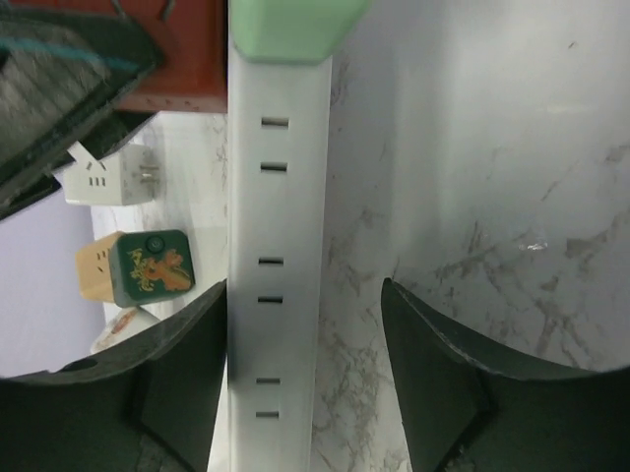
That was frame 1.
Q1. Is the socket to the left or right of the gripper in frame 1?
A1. left

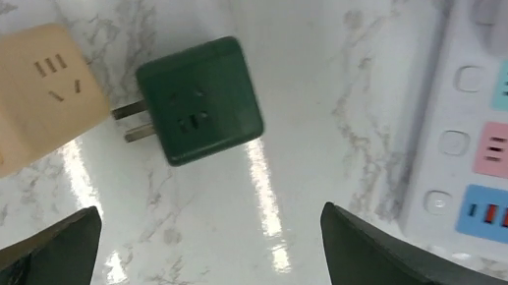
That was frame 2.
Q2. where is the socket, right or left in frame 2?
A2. right

